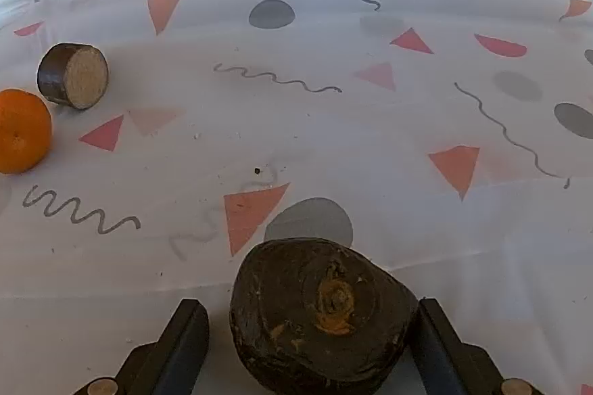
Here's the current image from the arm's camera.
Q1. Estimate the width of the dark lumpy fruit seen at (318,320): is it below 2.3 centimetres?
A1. No.

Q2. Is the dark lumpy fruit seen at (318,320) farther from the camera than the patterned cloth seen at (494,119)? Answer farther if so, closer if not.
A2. Closer.

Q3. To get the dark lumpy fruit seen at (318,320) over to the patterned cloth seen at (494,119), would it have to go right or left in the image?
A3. Right.

